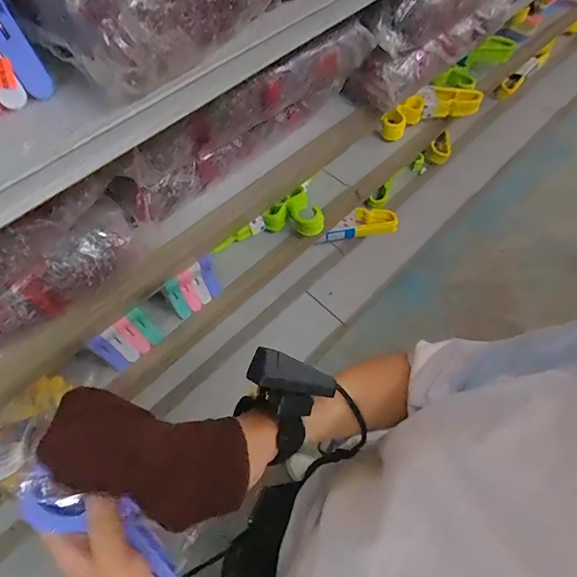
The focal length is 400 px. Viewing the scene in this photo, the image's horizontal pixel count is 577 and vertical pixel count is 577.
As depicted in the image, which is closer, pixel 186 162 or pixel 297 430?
pixel 297 430

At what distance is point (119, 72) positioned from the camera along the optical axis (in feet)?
1.077

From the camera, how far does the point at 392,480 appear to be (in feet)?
1.034

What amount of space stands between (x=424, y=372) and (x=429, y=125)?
985 mm

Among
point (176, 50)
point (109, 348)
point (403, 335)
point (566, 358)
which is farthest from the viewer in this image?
point (403, 335)

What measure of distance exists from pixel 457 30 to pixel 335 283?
4.645 feet

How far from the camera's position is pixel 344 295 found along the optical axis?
2.088 m

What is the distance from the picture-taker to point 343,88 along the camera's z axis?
29.51 inches

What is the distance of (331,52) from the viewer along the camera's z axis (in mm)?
575

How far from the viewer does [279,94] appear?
567 millimetres

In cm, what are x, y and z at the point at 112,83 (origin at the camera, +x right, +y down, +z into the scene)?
(-14.5, -16.8, 33.2)

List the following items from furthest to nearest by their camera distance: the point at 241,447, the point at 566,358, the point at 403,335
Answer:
the point at 403,335, the point at 241,447, the point at 566,358

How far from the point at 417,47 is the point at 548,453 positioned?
2.411 feet

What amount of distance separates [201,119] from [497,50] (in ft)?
3.773

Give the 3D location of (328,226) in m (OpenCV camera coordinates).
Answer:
(0.102, -0.158, 1.020)

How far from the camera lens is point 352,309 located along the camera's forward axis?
208.7 centimetres

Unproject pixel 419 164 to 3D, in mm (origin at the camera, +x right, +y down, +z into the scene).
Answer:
(434, -408, 1333)

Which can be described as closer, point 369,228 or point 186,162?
point 186,162

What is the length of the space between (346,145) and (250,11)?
0.381m

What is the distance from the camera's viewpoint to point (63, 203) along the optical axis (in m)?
0.448

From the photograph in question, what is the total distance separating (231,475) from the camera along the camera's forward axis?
0.280 meters

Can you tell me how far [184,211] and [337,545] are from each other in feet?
1.569

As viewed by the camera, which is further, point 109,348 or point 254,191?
point 254,191
